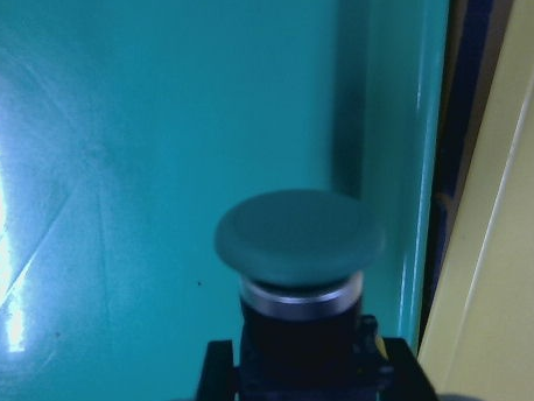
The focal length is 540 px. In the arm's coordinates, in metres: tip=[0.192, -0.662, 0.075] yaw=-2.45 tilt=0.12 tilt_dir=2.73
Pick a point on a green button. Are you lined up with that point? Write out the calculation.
Green button: pixel (297, 239)
Where the gripper would land: (305, 371)
Gap right in the picture ≈ -0.004 m
Gap up in the picture ≈ 0.046 m
Picture right, in the arm's axes = (cos(yaw), sin(yaw)) = (cos(-2.45), sin(-2.45)) = (-0.770, -0.638)
Picture up, in the arm's axes = (-sin(yaw), cos(yaw)) = (0.638, -0.770)
Move = gap right × picture right + gap up × picture up = -0.004 × (-0.770, -0.638) + 0.046 × (0.638, -0.770) = (0.032, -0.033) m
New position = tip + move = (0.192, -0.662) + (0.032, -0.033) = (0.224, -0.695) m
Length of the move = √(0.032² + (-0.033)²) = 0.046 m
Lined up (within 0.02 m)? 0.046 ≥ 0.02, so no
